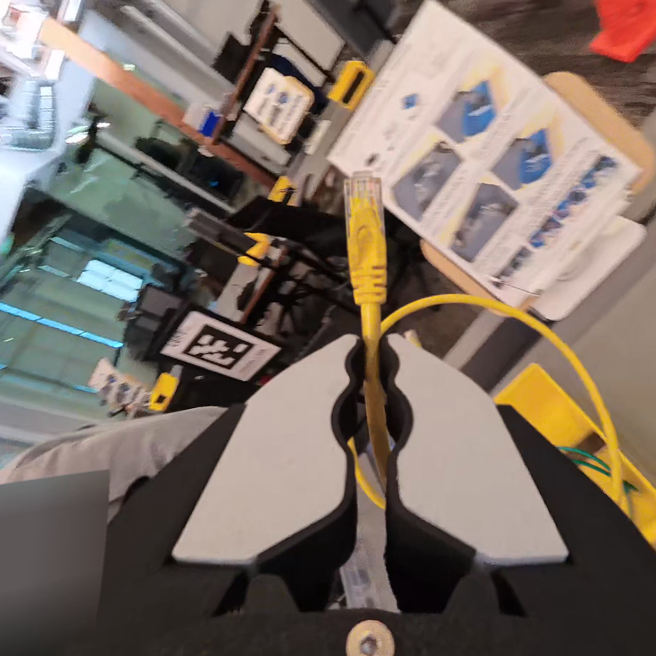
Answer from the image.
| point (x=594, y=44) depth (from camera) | 188.4 cm |
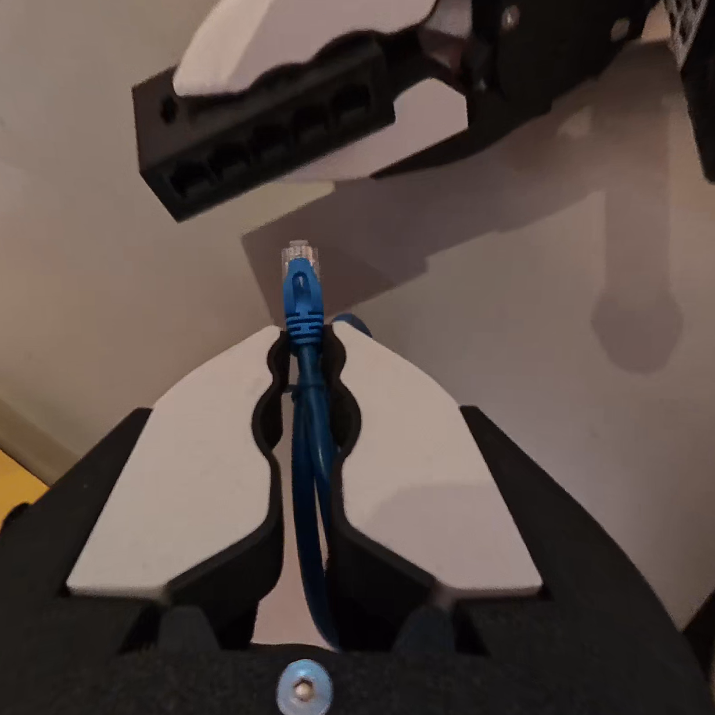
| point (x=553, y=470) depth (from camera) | 24.5 cm |
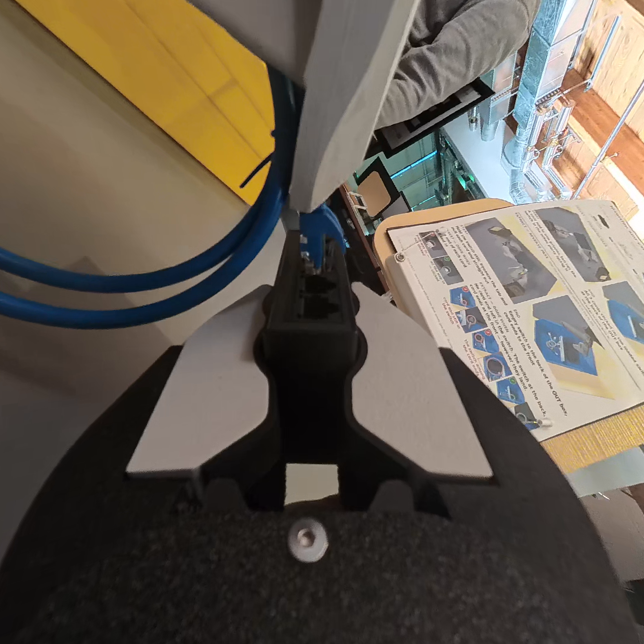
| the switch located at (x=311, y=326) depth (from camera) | 8.3 cm |
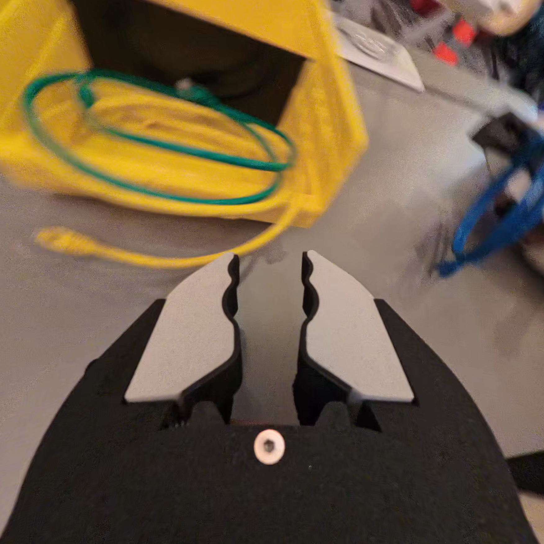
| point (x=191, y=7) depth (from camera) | 29.0 cm |
